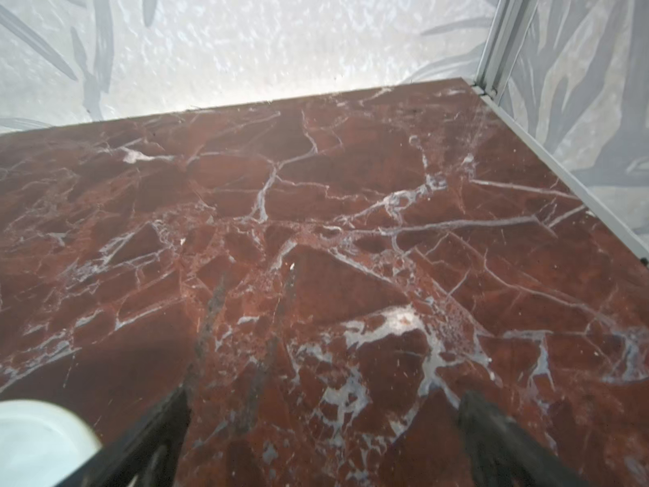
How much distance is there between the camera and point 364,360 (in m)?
0.166

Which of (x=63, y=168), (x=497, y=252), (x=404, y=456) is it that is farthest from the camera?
(x=63, y=168)

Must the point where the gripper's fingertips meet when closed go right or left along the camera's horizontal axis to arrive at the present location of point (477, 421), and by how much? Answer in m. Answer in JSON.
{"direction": "right", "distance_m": 0.048}

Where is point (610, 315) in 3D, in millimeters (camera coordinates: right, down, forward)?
(179, 42, 175)

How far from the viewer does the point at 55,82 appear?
385mm

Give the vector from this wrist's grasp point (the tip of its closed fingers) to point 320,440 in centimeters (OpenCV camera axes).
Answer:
(0.1, 4.4, 4.7)

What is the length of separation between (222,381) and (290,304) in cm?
6.0

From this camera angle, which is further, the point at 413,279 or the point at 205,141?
the point at 205,141

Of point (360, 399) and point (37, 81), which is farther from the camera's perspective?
point (37, 81)

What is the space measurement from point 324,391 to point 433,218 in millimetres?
156

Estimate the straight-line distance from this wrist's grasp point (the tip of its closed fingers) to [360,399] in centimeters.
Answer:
7.0

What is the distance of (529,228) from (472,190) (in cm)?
5.4

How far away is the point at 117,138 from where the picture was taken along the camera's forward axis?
355 millimetres

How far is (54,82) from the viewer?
0.384 meters

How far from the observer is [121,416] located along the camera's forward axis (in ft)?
0.504

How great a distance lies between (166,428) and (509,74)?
52.5cm

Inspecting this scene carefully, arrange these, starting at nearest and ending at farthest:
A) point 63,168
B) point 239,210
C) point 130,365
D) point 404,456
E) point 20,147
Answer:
point 404,456
point 130,365
point 239,210
point 63,168
point 20,147

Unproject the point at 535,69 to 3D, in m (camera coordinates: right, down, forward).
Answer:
(0.272, -0.210, 0.361)

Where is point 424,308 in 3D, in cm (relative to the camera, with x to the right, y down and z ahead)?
(6.7, 4.1, 18.5)

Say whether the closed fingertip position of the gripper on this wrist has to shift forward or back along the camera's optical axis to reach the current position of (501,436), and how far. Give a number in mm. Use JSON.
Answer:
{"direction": "back", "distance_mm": 22}

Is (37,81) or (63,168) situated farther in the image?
(37,81)

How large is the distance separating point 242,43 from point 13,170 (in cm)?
32.0

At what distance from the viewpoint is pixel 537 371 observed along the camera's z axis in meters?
0.158

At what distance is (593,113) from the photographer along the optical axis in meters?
0.295

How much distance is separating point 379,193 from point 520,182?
12.8cm

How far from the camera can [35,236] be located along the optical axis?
0.824ft

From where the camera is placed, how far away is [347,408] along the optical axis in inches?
5.90
